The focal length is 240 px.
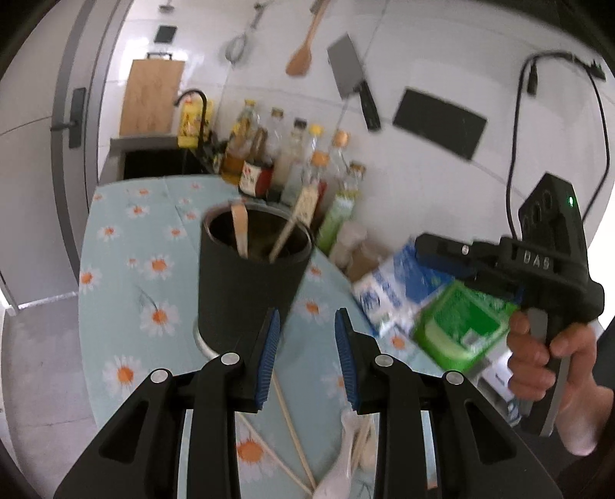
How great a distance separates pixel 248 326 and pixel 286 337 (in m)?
0.116

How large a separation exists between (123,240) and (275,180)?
396 mm

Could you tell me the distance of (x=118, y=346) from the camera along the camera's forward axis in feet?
0.675

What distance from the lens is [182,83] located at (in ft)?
2.442

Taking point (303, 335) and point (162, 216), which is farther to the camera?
point (162, 216)

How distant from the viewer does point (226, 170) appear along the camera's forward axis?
2.248ft

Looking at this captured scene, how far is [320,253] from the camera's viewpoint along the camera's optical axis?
0.511 m

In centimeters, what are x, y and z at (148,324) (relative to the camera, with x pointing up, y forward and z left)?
(-8.9, 25.0, 21.0)

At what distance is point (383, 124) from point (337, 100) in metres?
0.150

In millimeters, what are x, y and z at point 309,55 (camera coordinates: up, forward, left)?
(574, 495, -3)

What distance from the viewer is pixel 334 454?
0.641ft

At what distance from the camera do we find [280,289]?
0.198m

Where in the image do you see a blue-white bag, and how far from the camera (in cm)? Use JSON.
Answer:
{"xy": [396, 284], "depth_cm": 39.4}

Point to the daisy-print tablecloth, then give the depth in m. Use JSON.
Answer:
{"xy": [127, 269], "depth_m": 0.302}

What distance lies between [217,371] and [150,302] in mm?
284

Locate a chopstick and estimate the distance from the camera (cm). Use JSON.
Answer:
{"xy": [285, 234], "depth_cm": 25.0}

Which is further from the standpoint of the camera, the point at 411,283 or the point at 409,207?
the point at 409,207

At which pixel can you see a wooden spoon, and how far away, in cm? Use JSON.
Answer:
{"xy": [240, 230], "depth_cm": 23.7}

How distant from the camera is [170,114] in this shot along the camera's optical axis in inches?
31.48

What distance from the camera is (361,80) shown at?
15.86 inches

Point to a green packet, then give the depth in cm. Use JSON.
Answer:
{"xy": [461, 326], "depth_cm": 32.4}

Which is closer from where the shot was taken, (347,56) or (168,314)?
(168,314)

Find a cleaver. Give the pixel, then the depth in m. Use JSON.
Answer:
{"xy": [350, 77], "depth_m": 0.424}
